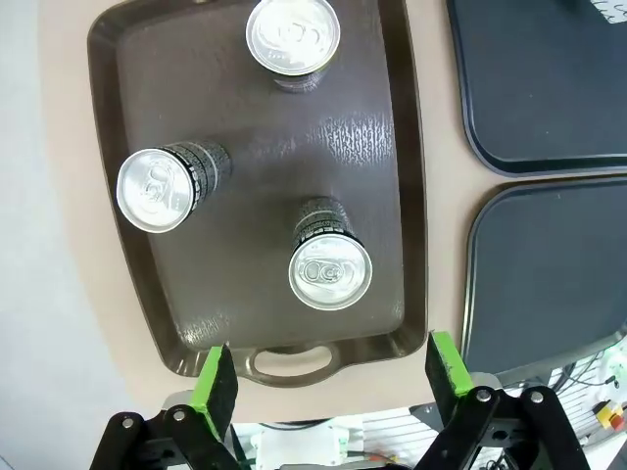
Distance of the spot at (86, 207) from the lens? approximately 32 cm
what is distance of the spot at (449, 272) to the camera approximately 35 cm
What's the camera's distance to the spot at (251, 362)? approximately 37 cm
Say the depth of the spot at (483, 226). approximately 33 cm
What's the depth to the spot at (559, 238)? approximately 34 cm
